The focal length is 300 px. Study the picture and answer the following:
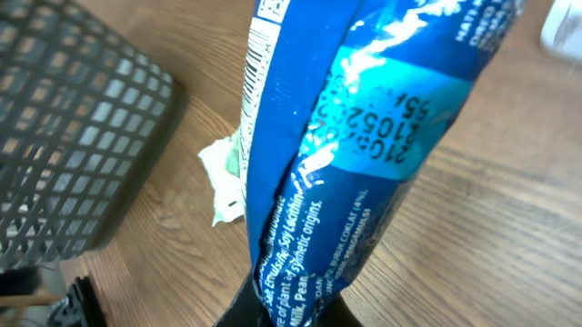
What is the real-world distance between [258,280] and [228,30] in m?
0.50

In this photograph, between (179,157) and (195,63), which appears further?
(195,63)

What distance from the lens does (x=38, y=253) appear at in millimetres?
411

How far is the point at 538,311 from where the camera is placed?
0.700ft

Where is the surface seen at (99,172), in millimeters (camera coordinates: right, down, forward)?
(-270, 14, 418)

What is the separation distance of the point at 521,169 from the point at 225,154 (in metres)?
0.33

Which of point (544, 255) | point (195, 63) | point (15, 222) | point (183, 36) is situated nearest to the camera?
point (544, 255)

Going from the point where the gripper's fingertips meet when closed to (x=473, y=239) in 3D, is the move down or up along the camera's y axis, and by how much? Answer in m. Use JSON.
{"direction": "down", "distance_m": 0.030}

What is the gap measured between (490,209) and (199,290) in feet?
1.11

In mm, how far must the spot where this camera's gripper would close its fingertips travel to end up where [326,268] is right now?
38

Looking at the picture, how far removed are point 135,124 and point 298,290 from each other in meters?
0.43

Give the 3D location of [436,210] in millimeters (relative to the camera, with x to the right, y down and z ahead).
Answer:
(134, 43, 264)

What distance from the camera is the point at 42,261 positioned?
42.0cm

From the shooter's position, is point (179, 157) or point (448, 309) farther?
point (179, 157)

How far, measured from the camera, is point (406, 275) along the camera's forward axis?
26.3 cm

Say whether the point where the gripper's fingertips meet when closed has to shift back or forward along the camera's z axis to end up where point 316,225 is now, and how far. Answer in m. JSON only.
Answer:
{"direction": "back", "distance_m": 0.038}

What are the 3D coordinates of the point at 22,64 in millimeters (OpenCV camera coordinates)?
(-274, -101, 301)

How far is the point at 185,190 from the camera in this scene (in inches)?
17.40

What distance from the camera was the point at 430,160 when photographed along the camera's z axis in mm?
279

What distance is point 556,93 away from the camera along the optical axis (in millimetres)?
242

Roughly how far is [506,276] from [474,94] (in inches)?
6.32

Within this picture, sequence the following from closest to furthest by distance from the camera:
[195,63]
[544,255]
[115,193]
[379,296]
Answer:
[544,255] < [379,296] < [115,193] < [195,63]

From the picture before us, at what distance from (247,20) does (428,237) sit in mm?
412

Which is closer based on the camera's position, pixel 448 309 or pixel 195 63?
pixel 448 309

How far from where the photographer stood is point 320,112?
5.2 centimetres

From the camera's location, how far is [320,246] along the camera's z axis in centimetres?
5.8

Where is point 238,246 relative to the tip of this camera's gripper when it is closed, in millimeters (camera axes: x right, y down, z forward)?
(-61, 70, 270)
